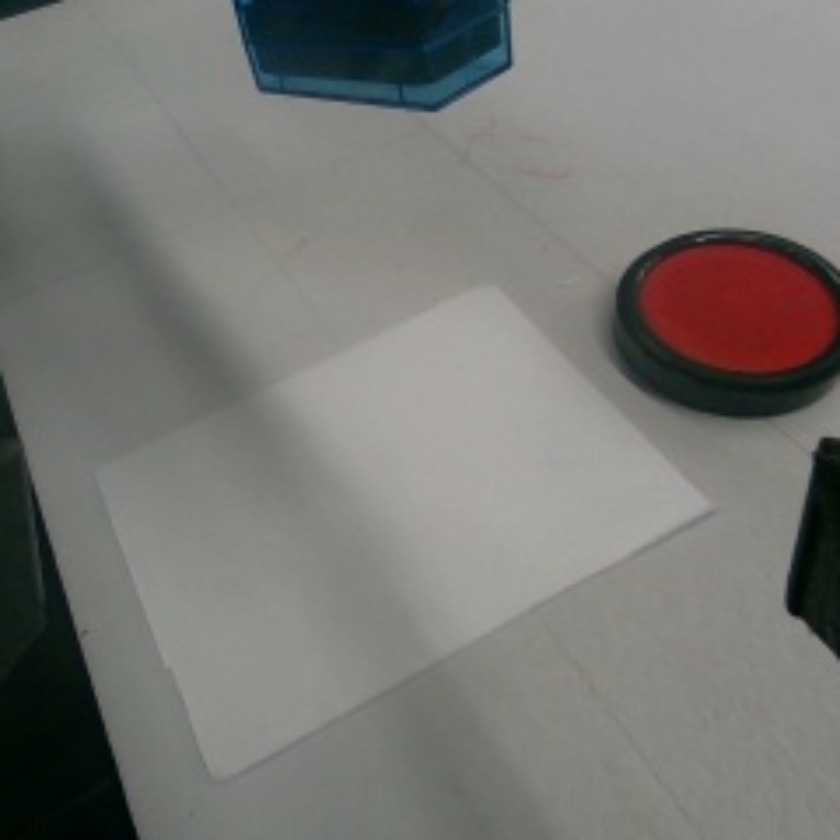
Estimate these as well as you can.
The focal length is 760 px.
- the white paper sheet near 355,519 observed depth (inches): 8.5
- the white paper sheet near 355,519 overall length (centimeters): 14.6
